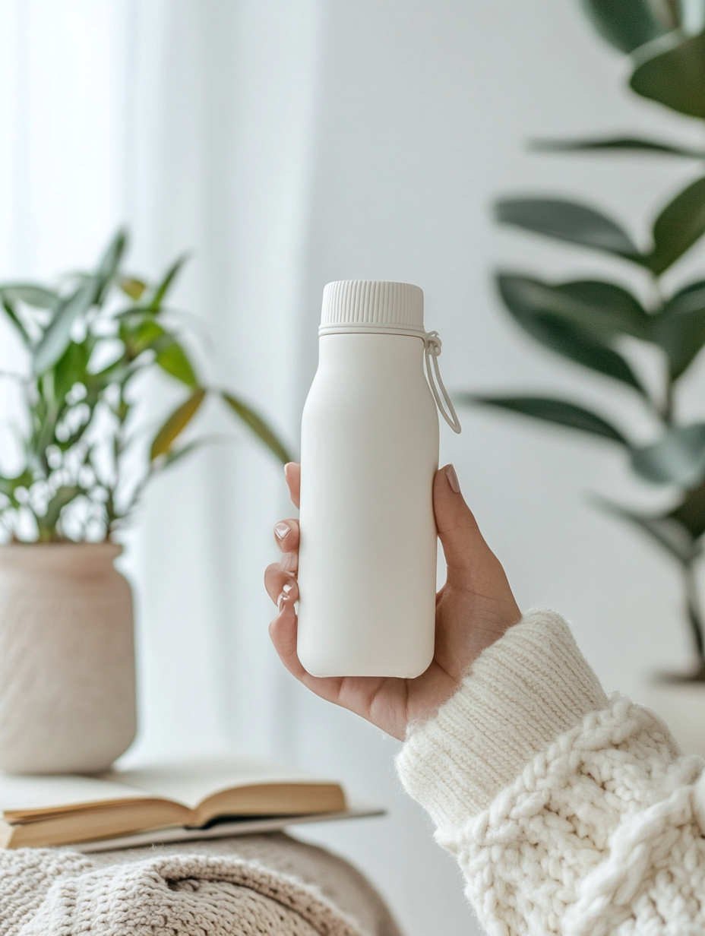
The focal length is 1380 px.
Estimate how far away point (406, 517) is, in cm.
63.6
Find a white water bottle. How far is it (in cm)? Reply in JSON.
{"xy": [371, 485], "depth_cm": 62.8}
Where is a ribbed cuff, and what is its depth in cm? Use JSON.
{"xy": [498, 720], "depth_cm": 65.6}
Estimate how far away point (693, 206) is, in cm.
85.5
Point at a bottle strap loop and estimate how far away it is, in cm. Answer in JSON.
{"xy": [438, 381], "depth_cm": 65.9}
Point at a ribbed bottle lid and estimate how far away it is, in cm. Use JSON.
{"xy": [371, 307], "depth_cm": 63.5}
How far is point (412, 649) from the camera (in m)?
0.63
